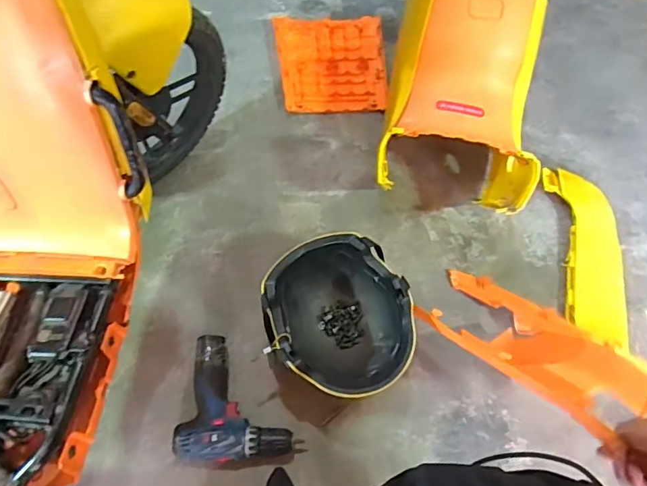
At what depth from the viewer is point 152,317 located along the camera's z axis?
89.3 centimetres

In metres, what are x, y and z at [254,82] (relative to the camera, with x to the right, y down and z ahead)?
(-0.166, -0.383, 1.199)

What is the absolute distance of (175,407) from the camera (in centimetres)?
81.9

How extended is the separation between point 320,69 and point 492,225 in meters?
0.555

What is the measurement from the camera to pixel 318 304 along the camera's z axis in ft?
2.659

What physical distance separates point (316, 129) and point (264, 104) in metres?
0.138

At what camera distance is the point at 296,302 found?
31.97 inches

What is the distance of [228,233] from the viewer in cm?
99.5

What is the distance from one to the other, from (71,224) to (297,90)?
26.87 inches

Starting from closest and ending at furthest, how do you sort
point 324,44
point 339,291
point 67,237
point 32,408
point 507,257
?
point 32,408 → point 67,237 → point 339,291 → point 507,257 → point 324,44

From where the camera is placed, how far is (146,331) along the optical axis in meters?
0.878

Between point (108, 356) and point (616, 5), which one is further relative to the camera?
point (616, 5)

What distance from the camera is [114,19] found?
672 mm

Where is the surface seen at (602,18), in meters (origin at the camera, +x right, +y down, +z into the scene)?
(0.746, -0.600, 1.349)

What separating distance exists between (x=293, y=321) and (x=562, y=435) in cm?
46.1

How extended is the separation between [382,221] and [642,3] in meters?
1.055

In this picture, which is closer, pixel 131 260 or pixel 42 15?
pixel 42 15

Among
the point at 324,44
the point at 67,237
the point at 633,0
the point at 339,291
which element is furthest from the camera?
the point at 633,0

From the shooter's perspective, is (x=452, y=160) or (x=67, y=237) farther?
(x=452, y=160)

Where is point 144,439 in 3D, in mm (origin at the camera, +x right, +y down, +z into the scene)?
(-285, 314, 793)

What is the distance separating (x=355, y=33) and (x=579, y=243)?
73.8 cm

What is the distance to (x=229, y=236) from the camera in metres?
0.993

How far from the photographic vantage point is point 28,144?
1.856ft
